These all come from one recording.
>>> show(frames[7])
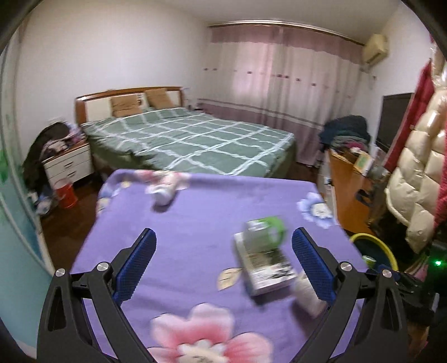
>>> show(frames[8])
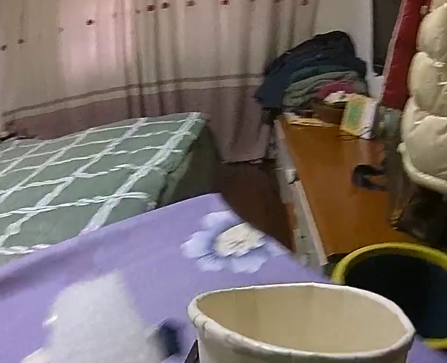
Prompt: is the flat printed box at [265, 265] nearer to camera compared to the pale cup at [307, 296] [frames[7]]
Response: No.

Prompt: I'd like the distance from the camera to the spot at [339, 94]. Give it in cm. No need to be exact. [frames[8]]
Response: 197

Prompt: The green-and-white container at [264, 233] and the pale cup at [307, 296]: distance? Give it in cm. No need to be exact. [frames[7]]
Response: 12

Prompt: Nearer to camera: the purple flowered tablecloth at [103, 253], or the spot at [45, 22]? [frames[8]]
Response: purple flowered tablecloth at [103, 253]

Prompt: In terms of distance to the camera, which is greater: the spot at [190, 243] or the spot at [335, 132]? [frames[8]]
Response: spot at [335, 132]

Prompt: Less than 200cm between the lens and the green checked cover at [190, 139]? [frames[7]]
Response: Yes.

